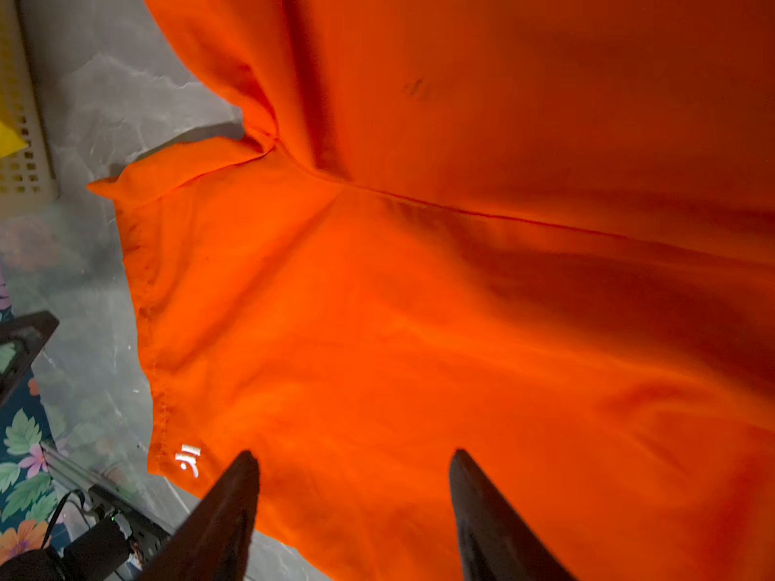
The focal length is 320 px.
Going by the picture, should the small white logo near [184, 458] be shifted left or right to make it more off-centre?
left
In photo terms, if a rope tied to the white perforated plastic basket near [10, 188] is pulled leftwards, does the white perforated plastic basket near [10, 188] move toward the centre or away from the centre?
away from the centre
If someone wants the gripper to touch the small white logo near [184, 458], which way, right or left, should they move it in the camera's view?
left
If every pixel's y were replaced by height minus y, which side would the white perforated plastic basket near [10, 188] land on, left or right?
left
